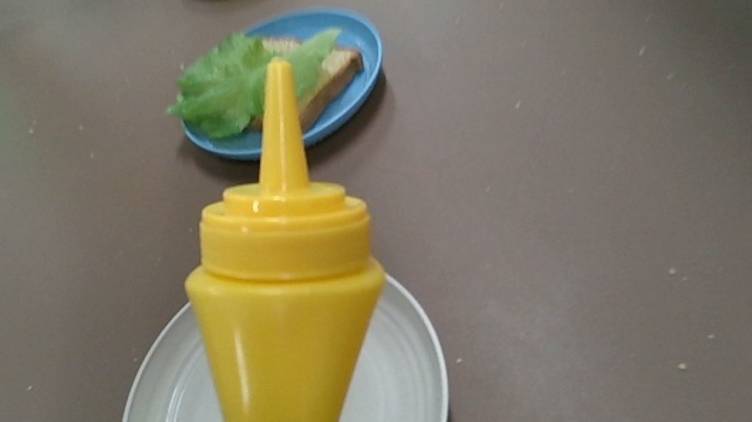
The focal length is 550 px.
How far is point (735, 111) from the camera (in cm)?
37.1
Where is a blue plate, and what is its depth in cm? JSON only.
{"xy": [358, 36], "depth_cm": 52.0}
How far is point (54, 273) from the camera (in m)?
0.470
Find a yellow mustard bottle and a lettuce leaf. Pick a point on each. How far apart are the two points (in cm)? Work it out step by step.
Yellow mustard bottle: pixel (286, 282), depth ≈ 10.3 cm
Lettuce leaf: pixel (223, 85), depth ≈ 49.4 cm
Offset in the image plane ≈ 16.3 cm
Depth offset = 49.4 − 10.3 = 39.1 cm
Distance = √(offset in the image plane² + depth offset²) = √(16.3² + 39.1²) = 42.4 cm
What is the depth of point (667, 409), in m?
0.276
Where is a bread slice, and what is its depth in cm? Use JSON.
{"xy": [343, 64], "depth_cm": 49.3}
